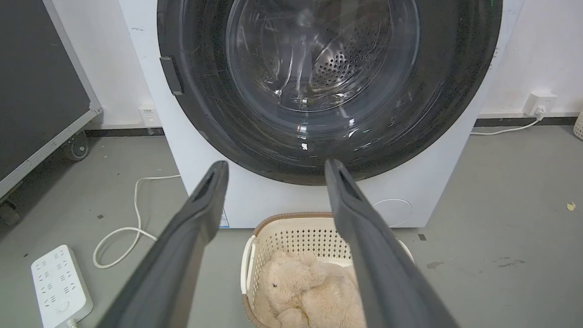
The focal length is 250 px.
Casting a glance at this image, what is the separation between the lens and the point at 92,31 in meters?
0.85

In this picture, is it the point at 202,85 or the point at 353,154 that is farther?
the point at 353,154

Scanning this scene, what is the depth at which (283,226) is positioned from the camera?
56.2 centimetres

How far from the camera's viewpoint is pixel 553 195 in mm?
762

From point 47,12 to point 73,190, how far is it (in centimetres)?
64.7

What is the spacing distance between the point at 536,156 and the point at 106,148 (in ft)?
5.85

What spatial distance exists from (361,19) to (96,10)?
0.97 metres

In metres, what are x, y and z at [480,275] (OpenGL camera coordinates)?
(0.451, -0.266, -0.590)

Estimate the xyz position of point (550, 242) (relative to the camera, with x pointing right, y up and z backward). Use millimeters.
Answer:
(689, -211, -641)

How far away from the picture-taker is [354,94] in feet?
1.53

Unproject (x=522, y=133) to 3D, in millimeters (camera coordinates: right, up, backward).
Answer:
(981, 128, -1025)

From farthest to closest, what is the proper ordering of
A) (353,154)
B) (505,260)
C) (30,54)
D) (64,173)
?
1. (64,173)
2. (30,54)
3. (505,260)
4. (353,154)

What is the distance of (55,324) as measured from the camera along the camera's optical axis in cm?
49.5

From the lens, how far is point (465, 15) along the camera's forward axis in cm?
32.0

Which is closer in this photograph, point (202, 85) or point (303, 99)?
point (202, 85)

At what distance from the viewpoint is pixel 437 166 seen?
1.731ft

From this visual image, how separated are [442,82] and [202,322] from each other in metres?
0.65

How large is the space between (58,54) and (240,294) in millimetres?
1059

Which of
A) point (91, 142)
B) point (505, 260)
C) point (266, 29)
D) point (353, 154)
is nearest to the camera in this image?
point (266, 29)

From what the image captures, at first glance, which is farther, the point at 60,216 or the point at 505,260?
the point at 60,216

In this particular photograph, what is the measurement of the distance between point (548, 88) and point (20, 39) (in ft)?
6.38

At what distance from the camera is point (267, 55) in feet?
1.39

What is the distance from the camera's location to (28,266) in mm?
633
